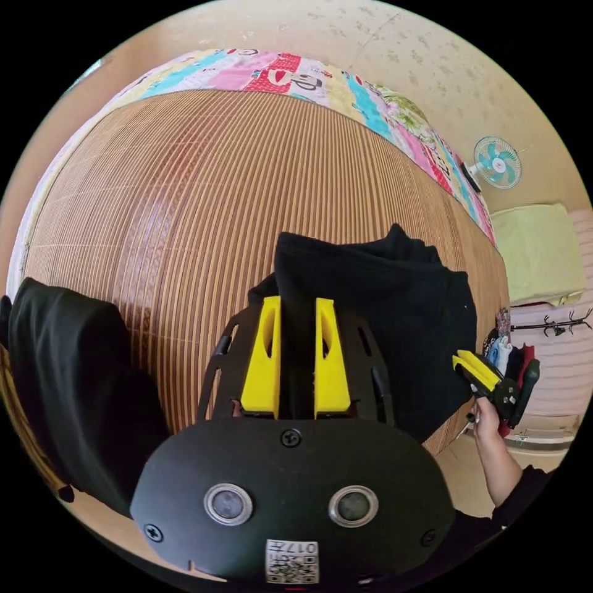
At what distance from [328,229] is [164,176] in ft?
0.78

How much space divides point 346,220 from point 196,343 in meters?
0.24

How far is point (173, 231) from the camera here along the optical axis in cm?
15.5

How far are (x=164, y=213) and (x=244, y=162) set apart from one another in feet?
0.41

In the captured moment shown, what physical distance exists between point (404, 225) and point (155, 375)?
1.442ft

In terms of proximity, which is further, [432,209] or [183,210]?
[432,209]

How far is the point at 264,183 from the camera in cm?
19.3

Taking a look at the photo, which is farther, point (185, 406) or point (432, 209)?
point (432, 209)

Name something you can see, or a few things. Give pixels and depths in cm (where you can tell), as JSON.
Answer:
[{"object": "bed", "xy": [185, 185], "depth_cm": 16.0}, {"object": "bright patchwork sheet", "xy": [272, 65]}]

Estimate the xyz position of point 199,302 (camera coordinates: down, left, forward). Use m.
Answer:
(0.001, 0.101, 0.160)

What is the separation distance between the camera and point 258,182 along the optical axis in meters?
0.19

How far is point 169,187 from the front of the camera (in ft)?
0.50

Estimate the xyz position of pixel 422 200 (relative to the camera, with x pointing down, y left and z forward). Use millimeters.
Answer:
(-252, -306, 322)

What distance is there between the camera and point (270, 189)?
196 millimetres

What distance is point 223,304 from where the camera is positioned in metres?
0.17

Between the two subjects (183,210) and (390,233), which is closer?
(183,210)

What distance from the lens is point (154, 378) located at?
13.3 cm

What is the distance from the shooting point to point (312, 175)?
0.22 m
